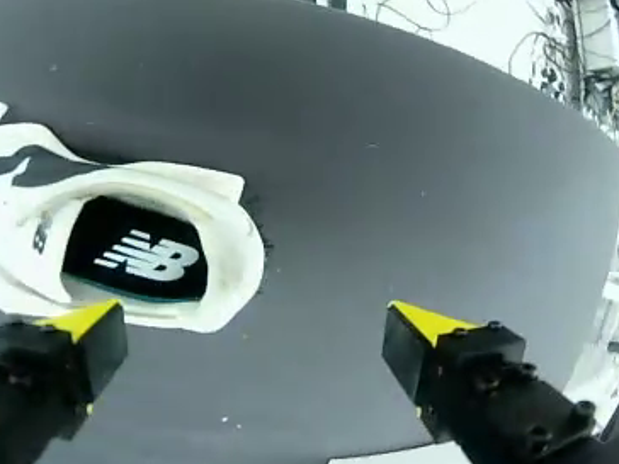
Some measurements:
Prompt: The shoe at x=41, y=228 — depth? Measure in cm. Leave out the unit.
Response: 13.4

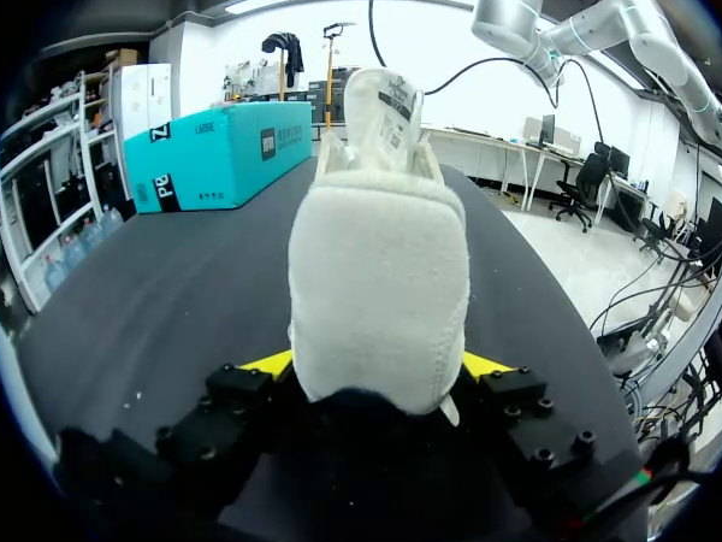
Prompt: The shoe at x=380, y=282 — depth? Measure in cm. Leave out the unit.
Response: 5.7

